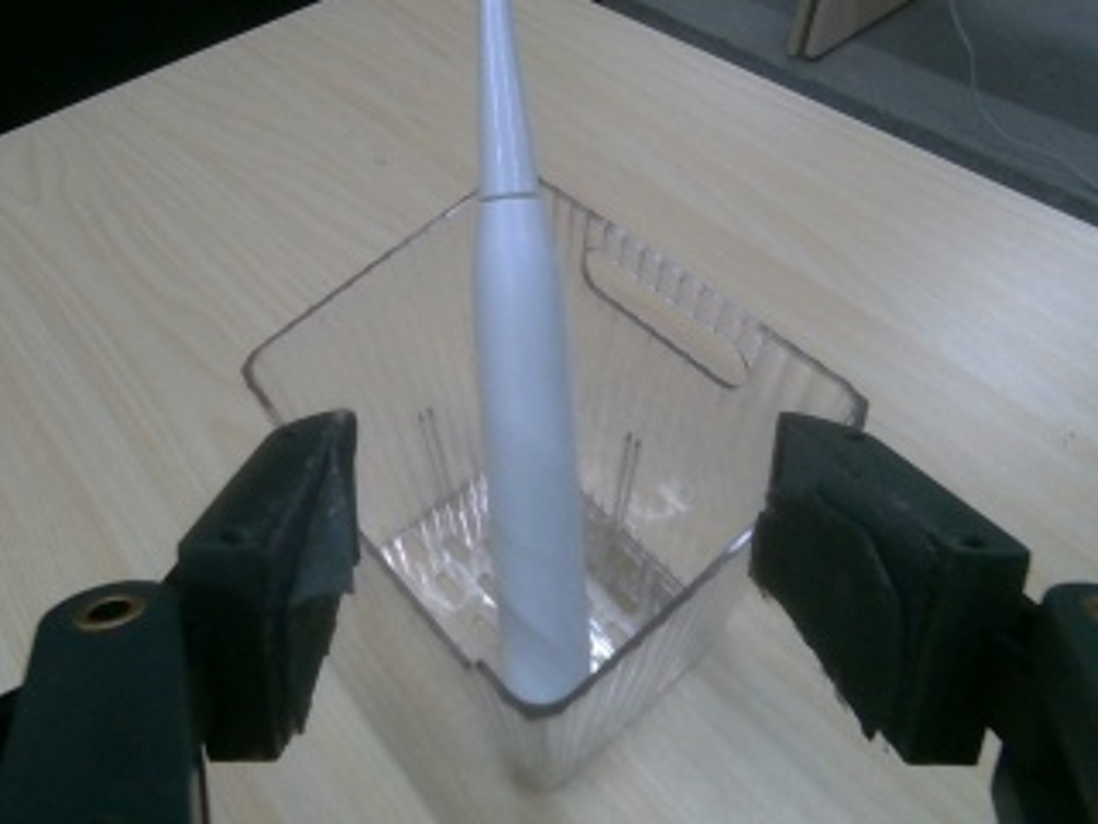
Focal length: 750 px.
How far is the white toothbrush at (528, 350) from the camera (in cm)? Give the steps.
Actual size ≈ 2.3 cm
Edges: (480, 354), (569, 348)
Apparent size = √((569 − 480)² + (354 − 348)²) = 89 px
Distance from the camera = focal length × actual size / apparent size = 750 × 2.3 / 89 = 19.4 cm
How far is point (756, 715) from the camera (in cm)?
22.4
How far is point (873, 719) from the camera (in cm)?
7.6
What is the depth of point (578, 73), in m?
0.44
